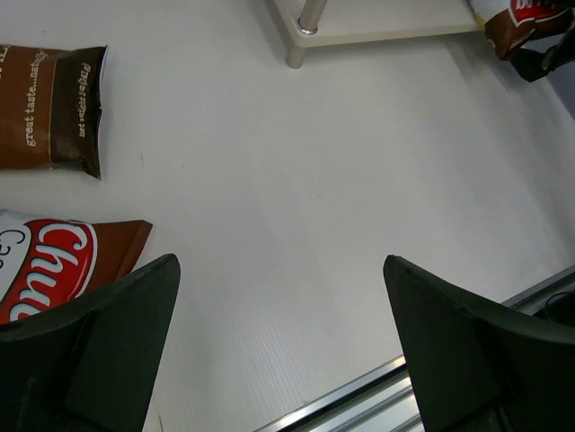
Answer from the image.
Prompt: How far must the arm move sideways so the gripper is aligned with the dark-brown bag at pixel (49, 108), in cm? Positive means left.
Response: 23.4

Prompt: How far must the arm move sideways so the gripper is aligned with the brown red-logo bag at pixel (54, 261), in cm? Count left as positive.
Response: 19.3

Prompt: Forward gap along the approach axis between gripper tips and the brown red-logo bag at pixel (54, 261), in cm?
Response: 7.7

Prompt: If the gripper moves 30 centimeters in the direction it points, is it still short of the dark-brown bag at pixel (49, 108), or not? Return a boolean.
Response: false

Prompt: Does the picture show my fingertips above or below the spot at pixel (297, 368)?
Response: above

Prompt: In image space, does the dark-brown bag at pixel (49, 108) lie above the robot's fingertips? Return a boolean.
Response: true

